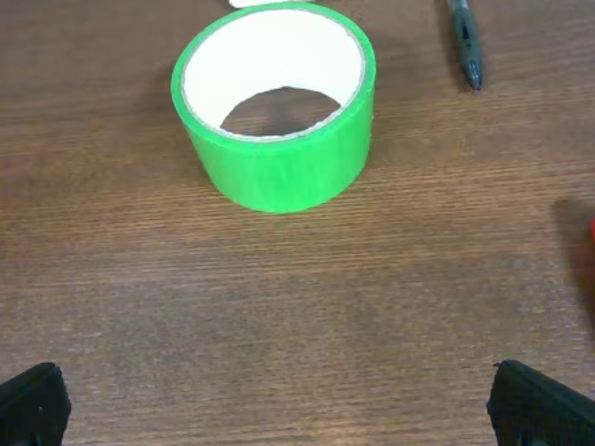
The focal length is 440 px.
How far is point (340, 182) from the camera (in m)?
0.204
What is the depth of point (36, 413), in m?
0.084
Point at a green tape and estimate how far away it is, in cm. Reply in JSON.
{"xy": [278, 46], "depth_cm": 22.3}
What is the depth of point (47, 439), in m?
0.088
